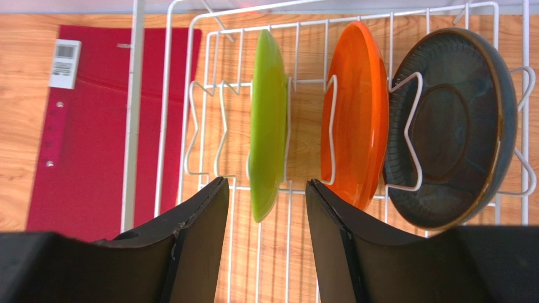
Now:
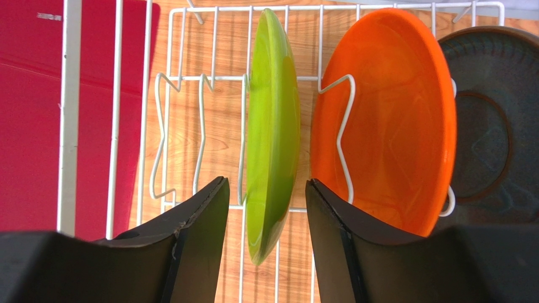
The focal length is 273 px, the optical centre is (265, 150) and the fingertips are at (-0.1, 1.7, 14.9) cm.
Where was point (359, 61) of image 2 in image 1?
[342, 63]
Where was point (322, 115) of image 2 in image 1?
[326, 112]
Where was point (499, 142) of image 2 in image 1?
[461, 125]
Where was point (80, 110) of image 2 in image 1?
[141, 116]
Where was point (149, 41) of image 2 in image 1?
[190, 58]
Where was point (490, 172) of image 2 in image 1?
[456, 152]
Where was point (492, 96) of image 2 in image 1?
[456, 86]
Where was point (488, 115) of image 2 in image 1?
[455, 103]
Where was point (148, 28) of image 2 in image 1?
[189, 48]
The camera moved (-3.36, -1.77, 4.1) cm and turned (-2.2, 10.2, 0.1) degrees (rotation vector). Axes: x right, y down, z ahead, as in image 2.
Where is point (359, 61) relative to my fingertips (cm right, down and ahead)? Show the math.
In image 1: (342, 63)
Lens distortion: small
With the camera's turn undone = (342, 63) rotated by (2.2, -10.2, -0.1) degrees = (292, 54)
Shift in x = 292 - 359 = -67 px
Pixels from centre = 292 - 265 = 27 px
Depth = (focal length × move right - pixels from centre × move ahead) / shift = (273 × (-3.36) - 27 × 4.1) / (-67) = (-917.28 - 110.7) / (-67) = -1027.98 / (-67) = 15.3 cm
Right of the camera = (x - centre x) × depth / focal length = (359 - 265) × 15.3 / 273 = 5.3 cm
Down from the camera = (y - centre y) × depth / focal length = (61 - 150) × 15.3 / 273 = -5.0 cm
From the fingertips = (right, down, depth) - fingertips = (5.3, -5.0, 15.3) - (-0.1, 1.7, 14.9) = (5.4, -6.7, 0.4) cm
Would closing now pinch that exact spot? no
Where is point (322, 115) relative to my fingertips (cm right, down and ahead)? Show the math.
In image 1: (326, 112)
Lens distortion: small
With the camera's turn undone = (326, 112) rotated by (2.2, -10.2, -0.1) degrees = (277, 102)
Shift in x = 277 - 322 = -45 px
Pixels from centre = 277 - 265 = 12 px
Depth = (focal length × move right - pixels from centre × move ahead) / shift = (273 × (-3.36) - 12 × 4.1) / (-45) = (-917.28 - 49.2) / (-45) = -966.48 / (-45) = 21.5 cm
Right of the camera = (x - centre x) × depth / focal length = (322 - 265) × 21.5 / 273 = 4.5 cm
Down from the camera = (y - centre y) × depth / focal length = (115 - 150) × 21.5 / 273 = -2.8 cm
From the fingertips = (right, down, depth) - fingertips = (4.5, -2.8, 21.5) - (-0.1, 1.7, 14.9) = (4.6, -4.5, 6.6) cm
Would closing now pinch that exact spot? no
